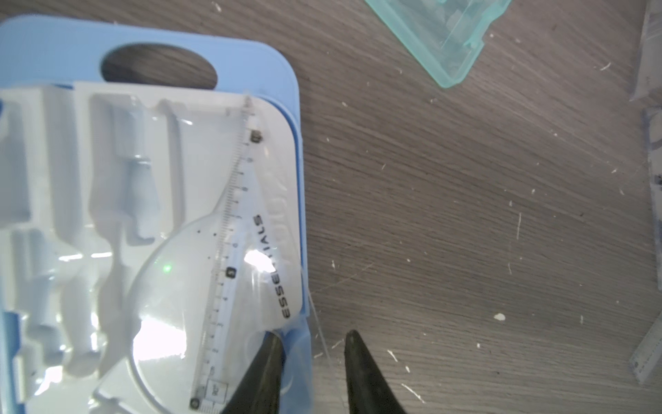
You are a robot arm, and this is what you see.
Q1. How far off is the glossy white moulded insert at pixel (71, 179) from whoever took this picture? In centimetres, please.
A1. 7.5 cm

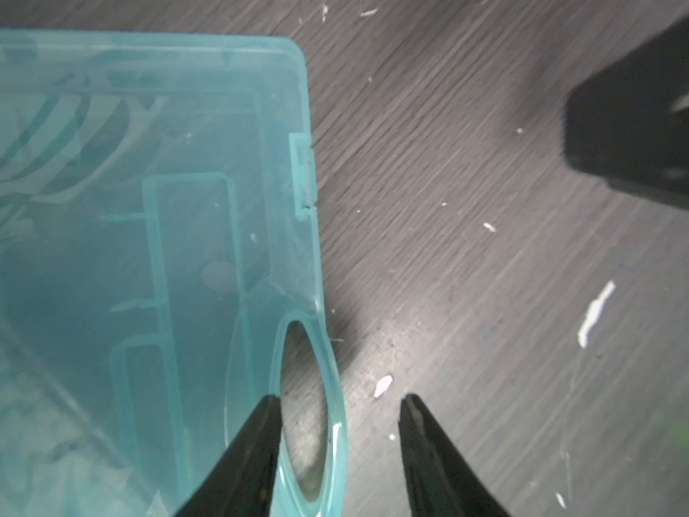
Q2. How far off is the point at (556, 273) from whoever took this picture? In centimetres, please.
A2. 14.3 cm

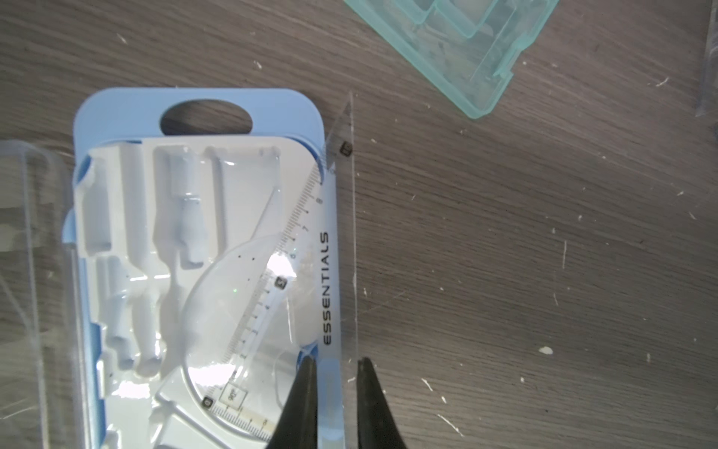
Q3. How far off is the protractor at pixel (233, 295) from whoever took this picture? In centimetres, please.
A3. 11.1 cm

